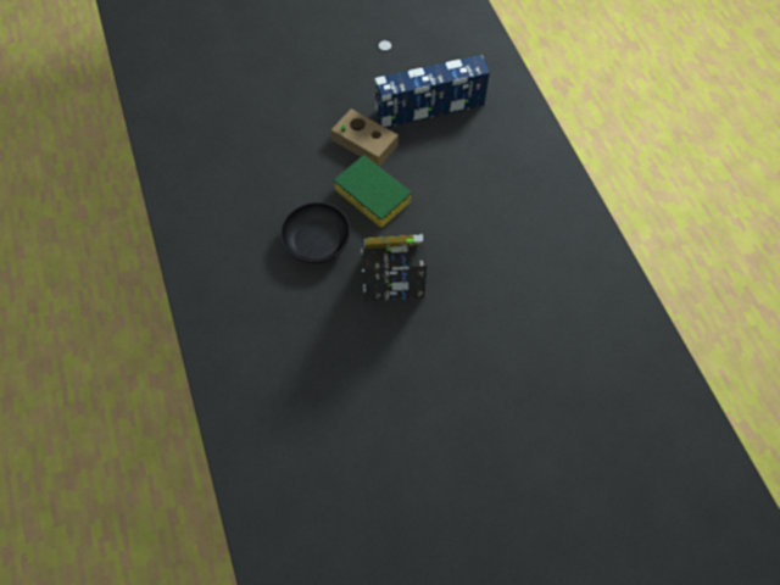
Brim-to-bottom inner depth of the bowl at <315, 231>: 2 centimetres
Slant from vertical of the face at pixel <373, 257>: 90 deg
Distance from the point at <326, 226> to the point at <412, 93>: 25 centimetres
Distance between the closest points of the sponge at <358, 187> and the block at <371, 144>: 1 centimetre
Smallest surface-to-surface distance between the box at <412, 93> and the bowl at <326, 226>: 18 centimetres
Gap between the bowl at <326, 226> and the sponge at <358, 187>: 3 centimetres
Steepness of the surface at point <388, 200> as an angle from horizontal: 0 deg
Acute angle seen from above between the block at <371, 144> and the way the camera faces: 54 deg
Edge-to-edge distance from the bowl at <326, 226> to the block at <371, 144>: 11 centimetres
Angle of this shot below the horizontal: 63 deg
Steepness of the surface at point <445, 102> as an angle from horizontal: 90 deg
